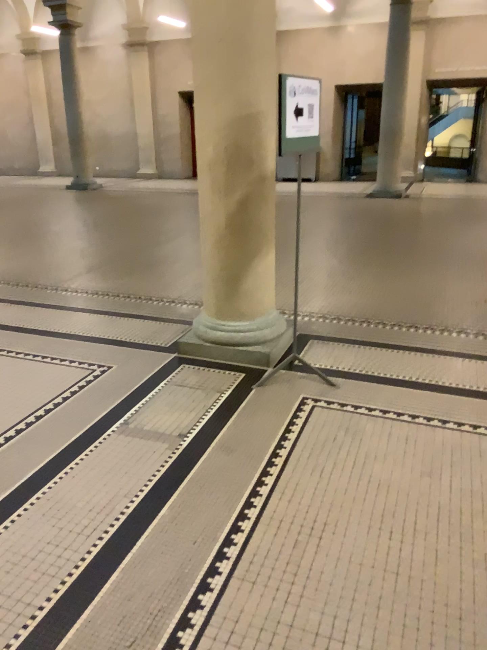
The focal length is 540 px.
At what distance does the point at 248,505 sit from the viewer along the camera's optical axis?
2.35 metres

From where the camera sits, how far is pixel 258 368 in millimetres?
3703

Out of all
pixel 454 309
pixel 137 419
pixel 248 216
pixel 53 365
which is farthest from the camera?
pixel 454 309

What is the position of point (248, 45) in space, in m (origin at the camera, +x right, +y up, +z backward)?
(0.04, 1.63, -3.21)

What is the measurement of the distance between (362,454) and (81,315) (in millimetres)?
2974

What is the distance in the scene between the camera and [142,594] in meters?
1.92

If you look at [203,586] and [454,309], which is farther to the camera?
[454,309]

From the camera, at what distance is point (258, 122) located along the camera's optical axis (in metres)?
3.36

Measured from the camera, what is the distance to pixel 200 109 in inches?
133

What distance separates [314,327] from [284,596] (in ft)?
8.83

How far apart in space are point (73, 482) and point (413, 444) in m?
1.70

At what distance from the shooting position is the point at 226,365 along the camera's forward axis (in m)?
3.77

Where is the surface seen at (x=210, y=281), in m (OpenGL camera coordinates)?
(-0.23, 0.25, -3.79)

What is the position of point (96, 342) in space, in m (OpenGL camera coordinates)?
(-1.14, -0.19, -4.17)

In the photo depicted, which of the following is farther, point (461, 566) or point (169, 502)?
point (169, 502)

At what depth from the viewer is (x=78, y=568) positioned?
202cm

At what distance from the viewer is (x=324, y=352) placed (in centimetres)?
390

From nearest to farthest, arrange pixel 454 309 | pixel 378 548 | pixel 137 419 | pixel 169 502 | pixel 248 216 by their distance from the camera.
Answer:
pixel 378 548 < pixel 169 502 < pixel 137 419 < pixel 248 216 < pixel 454 309

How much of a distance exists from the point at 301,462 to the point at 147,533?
839mm

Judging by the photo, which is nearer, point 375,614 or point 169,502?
point 375,614

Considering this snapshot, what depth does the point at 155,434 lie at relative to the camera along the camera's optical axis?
292 cm

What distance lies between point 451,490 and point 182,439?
1.35 meters

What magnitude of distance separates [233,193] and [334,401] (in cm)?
148
